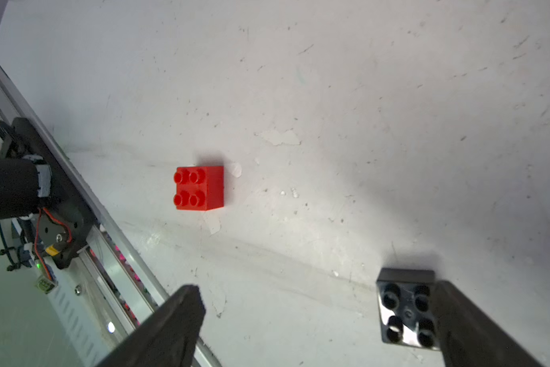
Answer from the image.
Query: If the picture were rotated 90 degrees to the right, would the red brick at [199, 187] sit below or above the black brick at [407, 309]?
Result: above
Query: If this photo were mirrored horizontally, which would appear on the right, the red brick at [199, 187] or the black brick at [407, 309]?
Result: the red brick
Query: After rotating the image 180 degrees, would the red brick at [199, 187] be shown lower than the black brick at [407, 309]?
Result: yes
